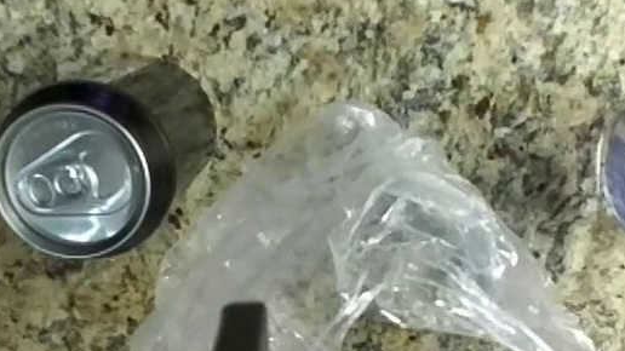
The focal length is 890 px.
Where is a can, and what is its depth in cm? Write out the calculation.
Pixel: (103, 144)
Opposite edges: (86, 80), (124, 251)
Size in pixels = √((124 - 86)² + (251 - 80)²) = 175 px
Physical size ≈ 6.0 cm
Distance = focal length · physical size / size in pixels = 890 · 6.0 / 175 = 30.5 cm
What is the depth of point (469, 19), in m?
0.403
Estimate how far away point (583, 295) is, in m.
0.442
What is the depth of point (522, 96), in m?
0.413
